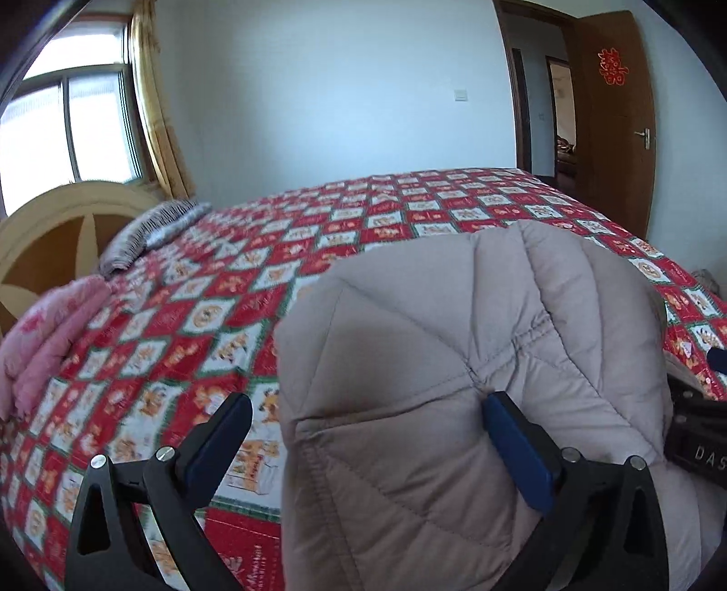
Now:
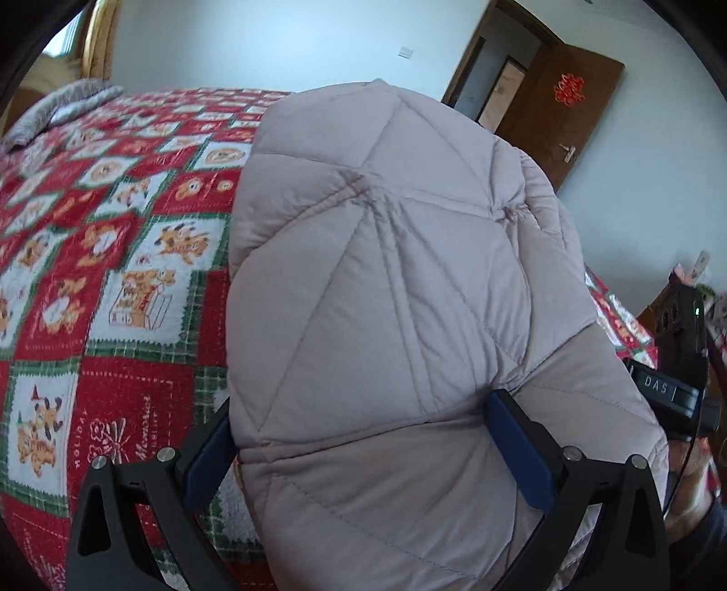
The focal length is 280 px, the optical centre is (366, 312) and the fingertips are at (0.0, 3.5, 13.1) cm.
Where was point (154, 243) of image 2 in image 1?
[258, 408]
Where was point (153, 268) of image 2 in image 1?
[259, 438]
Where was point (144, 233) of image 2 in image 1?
[249, 396]
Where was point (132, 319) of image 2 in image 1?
[245, 484]
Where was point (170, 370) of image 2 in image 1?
[276, 528]
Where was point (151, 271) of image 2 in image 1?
[257, 441]
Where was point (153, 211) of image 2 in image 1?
[254, 370]
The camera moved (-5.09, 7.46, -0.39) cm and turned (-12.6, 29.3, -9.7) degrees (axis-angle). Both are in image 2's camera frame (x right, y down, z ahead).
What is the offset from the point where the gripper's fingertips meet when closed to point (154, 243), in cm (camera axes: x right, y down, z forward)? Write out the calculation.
Same point in image 1: (258, 408)
Lens distortion: too large to triangulate
Estimated depth ≈ 17.4 cm
Right of the camera ≈ -17.2 cm
Down from the camera ≈ -5.6 cm
Offset = (right, down, depth) - fingertips = (-17.2, -5.6, 17.4) - (0.0, 3.5, 13.1) = (-17.2, -9.1, 4.3) cm
Between the fingers? no
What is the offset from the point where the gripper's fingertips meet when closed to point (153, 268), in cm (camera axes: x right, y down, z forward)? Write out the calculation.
Same point in image 1: (259, 438)
Lens distortion: too large to triangulate
Estimated depth ≈ 15.9 cm
Right of the camera ≈ -15.6 cm
Down from the camera ≈ -3.2 cm
Offset = (right, down, depth) - fingertips = (-15.6, -3.2, 15.9) - (0.0, 3.5, 13.1) = (-15.6, -6.7, 2.8) cm
Between the fingers? no
